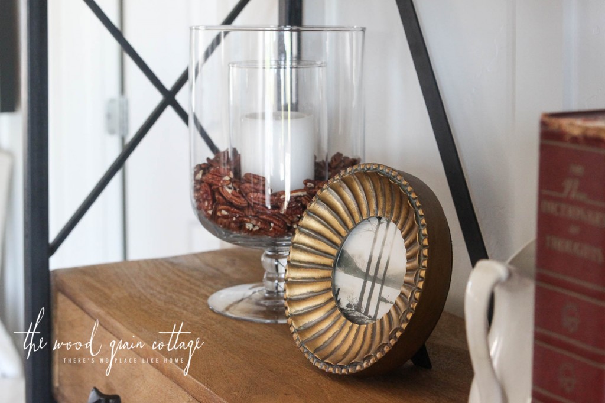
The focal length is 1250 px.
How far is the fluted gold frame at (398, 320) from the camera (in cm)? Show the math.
Edges: (368, 162), (368, 375)
Real size: about 20.0 cm
Size in the image = 375 - 162 = 213 px
Distance = focal length * real size / size in the image = 1250 * 20.0 / 213 = 117.4 cm
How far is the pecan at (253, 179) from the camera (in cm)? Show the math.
Edges: (242, 176), (265, 183)
Real size: about 2.5 cm
Size in the image = sqrt((265 - 242)^2 + (183 - 176)^2) = 24 px
Distance = focal length * real size / size in the image = 1250 * 2.5 / 24 = 130.2 cm
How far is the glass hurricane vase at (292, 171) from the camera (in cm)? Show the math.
Edges: (279, 26), (279, 323)
Real size: about 31.2 cm
Size in the image = 323 - 26 = 297 px
Distance = focal length * real size / size in the image = 1250 * 31.2 / 297 = 131.3 cm
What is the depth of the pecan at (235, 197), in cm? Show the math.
Edges: (224, 186), (244, 206)
Real size: about 3.0 cm
Size in the image = sqrt((244 - 224)^2 + (206 - 186)^2) = 28 px
Distance = focal length * real size / size in the image = 1250 * 3.0 / 28 = 133.9 cm
